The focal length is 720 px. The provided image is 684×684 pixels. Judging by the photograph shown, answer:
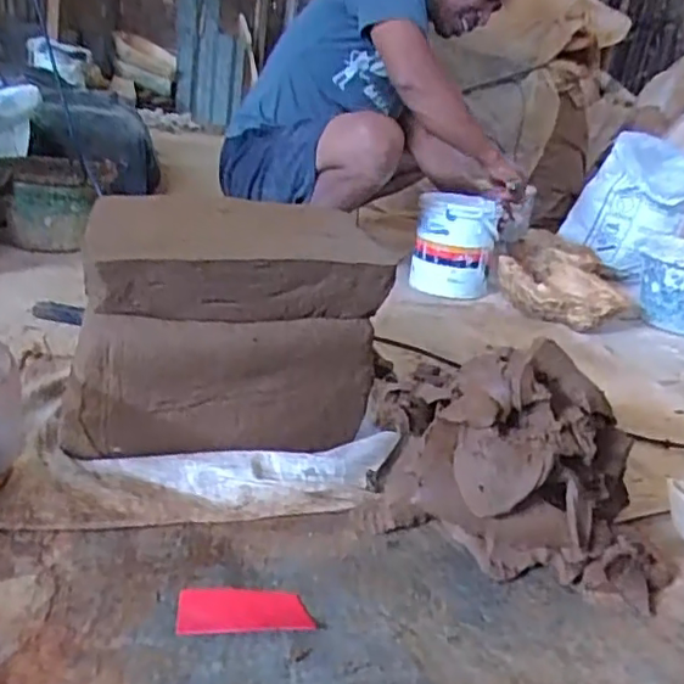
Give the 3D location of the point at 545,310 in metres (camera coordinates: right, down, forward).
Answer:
(0.377, -0.057, 1.332)

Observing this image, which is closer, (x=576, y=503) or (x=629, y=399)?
(x=576, y=503)

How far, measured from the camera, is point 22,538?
65.0cm

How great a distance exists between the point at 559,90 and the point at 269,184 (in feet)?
4.268

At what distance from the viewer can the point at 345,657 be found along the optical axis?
1.890ft

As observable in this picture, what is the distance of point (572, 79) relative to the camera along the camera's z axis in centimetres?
227.9

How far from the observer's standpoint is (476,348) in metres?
1.252

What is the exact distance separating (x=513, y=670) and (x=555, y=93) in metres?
2.091

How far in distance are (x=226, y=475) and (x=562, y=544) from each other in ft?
1.123

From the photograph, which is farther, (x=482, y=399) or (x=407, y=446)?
(x=407, y=446)

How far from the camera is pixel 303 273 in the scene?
0.739m

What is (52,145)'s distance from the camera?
6.037 ft

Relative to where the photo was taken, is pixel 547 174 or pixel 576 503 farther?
pixel 547 174

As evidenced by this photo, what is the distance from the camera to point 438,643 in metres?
0.605

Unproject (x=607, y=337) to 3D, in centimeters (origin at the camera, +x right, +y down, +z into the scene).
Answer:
(49.2, -0.8, 133.5)

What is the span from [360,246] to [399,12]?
97.6 centimetres

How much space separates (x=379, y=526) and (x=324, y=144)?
763mm

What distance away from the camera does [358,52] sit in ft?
4.837

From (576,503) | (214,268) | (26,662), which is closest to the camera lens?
(26,662)

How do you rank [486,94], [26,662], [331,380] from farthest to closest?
[486,94], [331,380], [26,662]

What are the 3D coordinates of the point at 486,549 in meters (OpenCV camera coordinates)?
(0.139, 0.200, 0.695)

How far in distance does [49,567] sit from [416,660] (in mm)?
325

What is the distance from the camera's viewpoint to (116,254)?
2.300 feet
